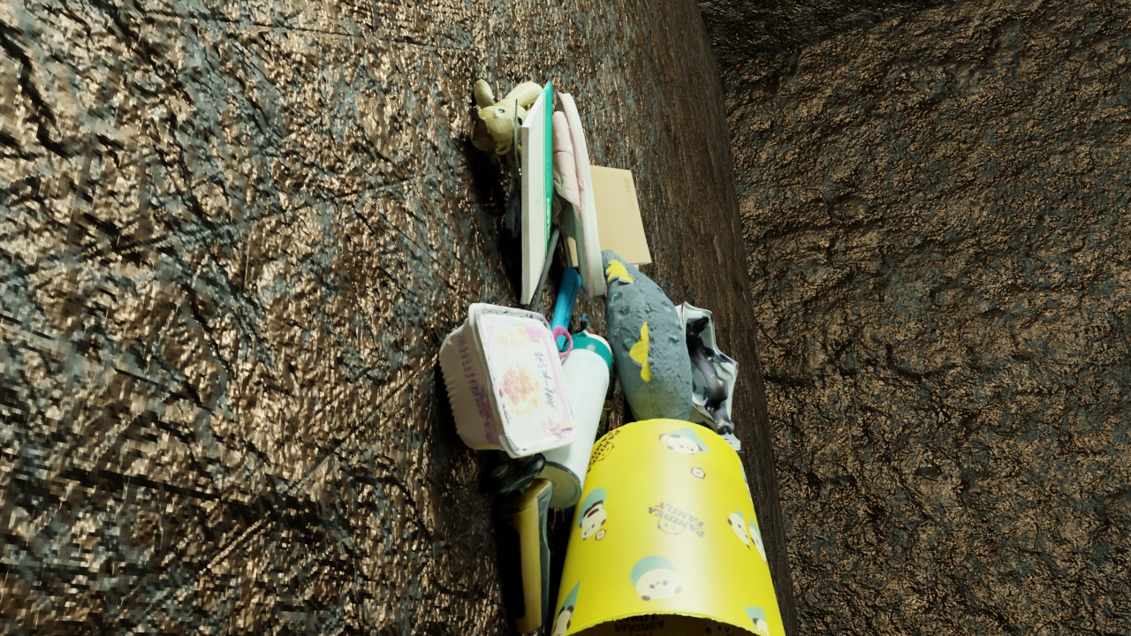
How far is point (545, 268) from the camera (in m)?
0.941
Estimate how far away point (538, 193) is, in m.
0.908
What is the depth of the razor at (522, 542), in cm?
75.9
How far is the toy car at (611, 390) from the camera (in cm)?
104.3
